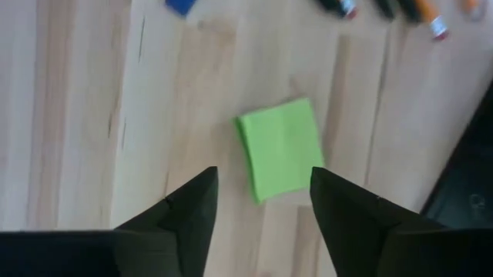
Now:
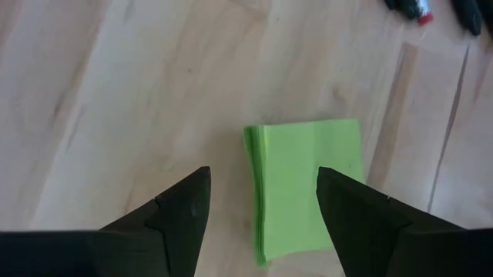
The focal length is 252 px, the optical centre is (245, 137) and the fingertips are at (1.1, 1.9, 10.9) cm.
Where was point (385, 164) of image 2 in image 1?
[335, 123]
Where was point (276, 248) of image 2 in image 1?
[267, 192]
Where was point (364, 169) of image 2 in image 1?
[319, 131]
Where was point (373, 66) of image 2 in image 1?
[319, 56]
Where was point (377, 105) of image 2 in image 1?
[324, 84]
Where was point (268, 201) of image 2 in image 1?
[256, 163]
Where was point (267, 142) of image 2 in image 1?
[249, 127]
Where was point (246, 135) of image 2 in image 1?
[235, 124]
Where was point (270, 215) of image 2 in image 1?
[258, 174]
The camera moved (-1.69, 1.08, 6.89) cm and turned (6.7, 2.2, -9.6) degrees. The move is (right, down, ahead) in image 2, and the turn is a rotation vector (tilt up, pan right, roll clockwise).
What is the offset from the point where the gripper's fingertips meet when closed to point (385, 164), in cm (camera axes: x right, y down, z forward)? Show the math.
Same point in image 1: (335, 123)
Lens distortion: small
With the camera's turn undone = (335, 123) rotated by (-6.7, -2.2, 9.6) degrees = (323, 167)
Shift in x = 323 - 385 = -62 px
Pixels from centre = 323 - 245 = 78 px
Depth = (focal length * move right - pixels from centre * move ahead) / shift = (252 * (-1.69) - 78 * 6.89) / (-62) = (-425.88 - 537.42) / (-62) = -963.3 / (-62) = 15.5 cm
Right of the camera = (x - centre x) * depth / focal length = (385 - 245) * 15.5 / 252 = 8.6 cm
Down from the camera = (y - centre y) * depth / focal length = (164 - 137) * 15.5 / 252 = 1.7 cm
Offset = (right, down, depth) - fingertips = (8.6, 1.7, 15.5) - (1.1, 1.9, 10.9) = (7.5, -0.2, 4.6) cm
Between the fingers? no
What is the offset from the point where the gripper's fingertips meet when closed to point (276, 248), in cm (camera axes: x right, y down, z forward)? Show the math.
Same point in image 1: (267, 192)
Lens distortion: small
With the camera's turn undone = (267, 192) rotated by (-6.7, -2.2, 9.6) degrees = (246, 226)
Shift in x = 246 - 276 = -30 px
Pixels from centre = 246 - 245 = 1 px
Depth = (focal length * move right - pixels from centre * move ahead) / shift = (252 * (-1.69) - 1 * 6.89) / (-30) = (-425.88 - 6.89) / (-30) = -432.77 / (-30) = 14.4 cm
Right of the camera = (x - centre x) * depth / focal length = (276 - 245) * 14.4 / 252 = 1.8 cm
Down from the camera = (y - centre y) * depth / focal length = (248 - 137) * 14.4 / 252 = 6.3 cm
Offset = (right, down, depth) - fingertips = (1.8, 6.3, 14.4) - (1.1, 1.9, 10.9) = (0.7, 4.4, 3.5) cm
Between the fingers? no
